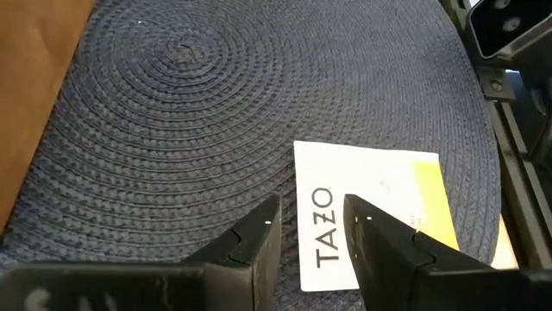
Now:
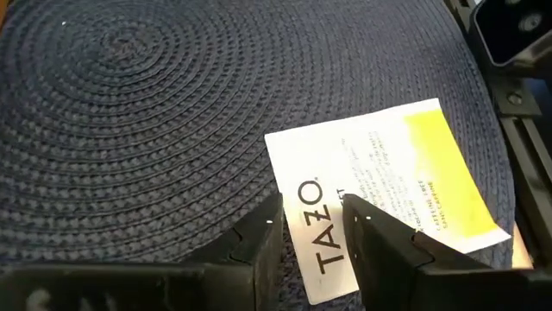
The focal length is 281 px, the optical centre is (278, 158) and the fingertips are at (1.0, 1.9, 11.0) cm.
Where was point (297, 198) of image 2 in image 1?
[310, 200]
